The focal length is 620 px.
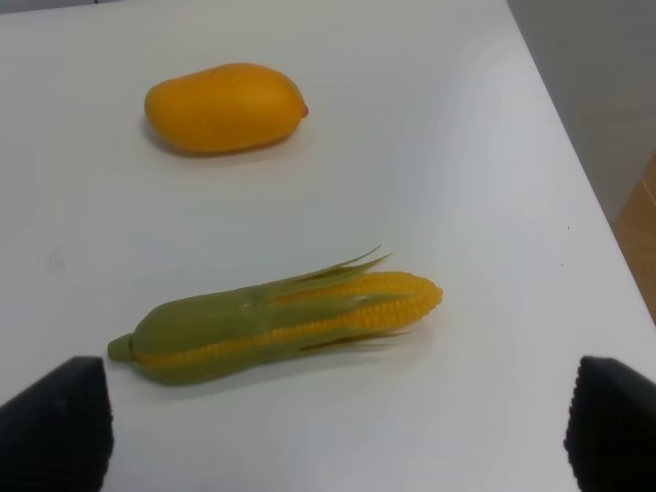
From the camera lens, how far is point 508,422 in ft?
1.185

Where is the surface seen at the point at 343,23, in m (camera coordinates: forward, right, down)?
(0.583, 0.017, -0.213)

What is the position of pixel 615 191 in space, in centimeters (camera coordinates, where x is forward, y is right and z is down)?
(112.4, 52.3, -10.6)

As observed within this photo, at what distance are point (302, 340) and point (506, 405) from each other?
12.6 cm

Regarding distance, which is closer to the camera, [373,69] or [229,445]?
[229,445]

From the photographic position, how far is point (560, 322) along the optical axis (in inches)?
15.63

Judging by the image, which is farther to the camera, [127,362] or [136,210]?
[136,210]

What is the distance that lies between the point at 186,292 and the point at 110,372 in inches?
2.71

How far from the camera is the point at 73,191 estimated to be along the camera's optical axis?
18.47 inches

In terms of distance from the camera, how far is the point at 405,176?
1.549 ft

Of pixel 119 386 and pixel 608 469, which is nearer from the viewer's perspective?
pixel 608 469

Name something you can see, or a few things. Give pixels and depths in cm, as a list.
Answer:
- mango (226,107): 44.6 cm
- corn cob (277,322): 36.4 cm

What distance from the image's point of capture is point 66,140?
0.500 m

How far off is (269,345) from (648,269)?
3.646 feet

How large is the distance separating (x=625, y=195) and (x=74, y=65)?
0.970 m

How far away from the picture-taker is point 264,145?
19.48 inches

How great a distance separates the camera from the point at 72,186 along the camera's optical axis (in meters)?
0.473

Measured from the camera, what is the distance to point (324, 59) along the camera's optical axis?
55.3 cm
